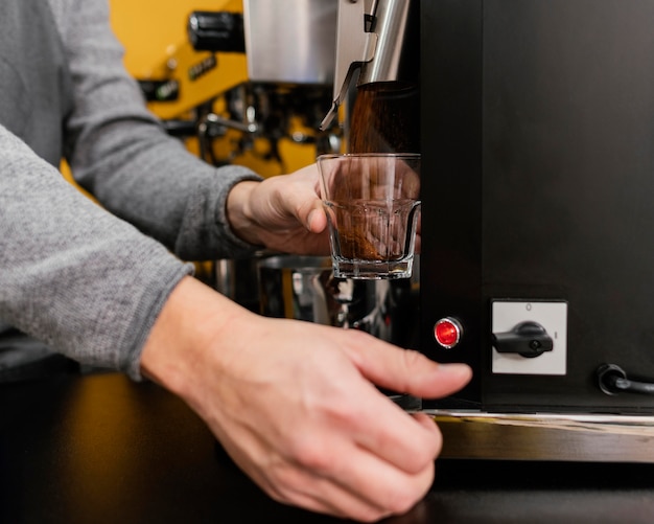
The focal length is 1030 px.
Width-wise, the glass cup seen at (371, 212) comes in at 8.9 cm.
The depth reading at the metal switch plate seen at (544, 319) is 67.5 cm.
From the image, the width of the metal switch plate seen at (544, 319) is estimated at 5.2 cm.
